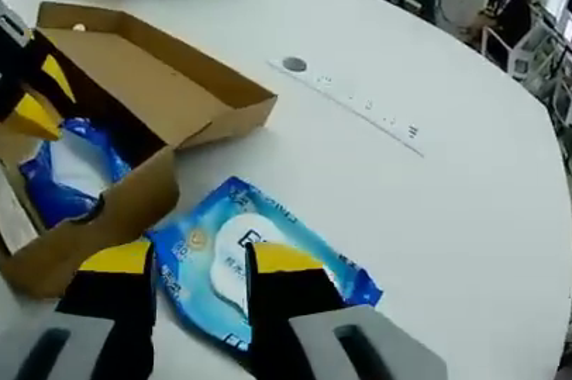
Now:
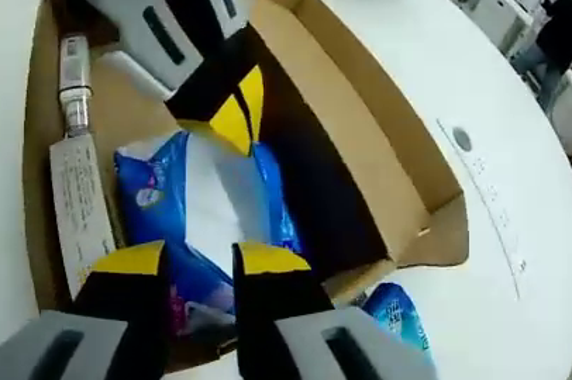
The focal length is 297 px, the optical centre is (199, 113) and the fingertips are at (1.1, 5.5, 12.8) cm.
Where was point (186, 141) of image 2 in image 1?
[49, 144]
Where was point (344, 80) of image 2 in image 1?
[158, 63]
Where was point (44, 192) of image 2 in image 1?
out of view
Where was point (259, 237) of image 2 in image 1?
[102, 172]
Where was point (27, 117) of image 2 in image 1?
out of view
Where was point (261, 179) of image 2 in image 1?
[88, 140]
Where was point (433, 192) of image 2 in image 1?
[240, 99]
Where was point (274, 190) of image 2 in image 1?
[101, 144]
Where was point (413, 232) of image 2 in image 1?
[200, 126]
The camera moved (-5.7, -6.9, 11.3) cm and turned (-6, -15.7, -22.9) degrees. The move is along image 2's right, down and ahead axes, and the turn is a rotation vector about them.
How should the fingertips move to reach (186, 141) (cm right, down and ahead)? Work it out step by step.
Same point in image 1: (49, 144)
Lens distortion: too large to triangulate
Depth by eye: about 14.3 cm
Right of the camera = (x - centre x) * depth / focal length = (186 - 199) * 14.3 / 297 = -0.6 cm
Down from the camera = (y - centre y) * depth / focal length = (141 - 113) * 14.3 / 297 = 1.3 cm
From the fingertips = (right, down, depth) - fingertips = (-0.6, 1.3, 14.3) - (1.1, 5.5, 12.8) = (-1.7, -4.2, 1.5) cm
Between the fingers? no
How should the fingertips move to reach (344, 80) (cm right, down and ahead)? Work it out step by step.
Same point in image 1: (158, 63)
Lens distortion: too large to triangulate
Depth by eye: about 28.6 cm
Right of the camera: about 15.3 cm
Down from the camera: about -3.4 cm
From the fingertips = (right, down, depth) - fingertips = (15.3, -3.4, 28.6) - (1.1, 5.5, 12.8) = (14.2, -8.9, 15.8) cm
Between the fingers? no
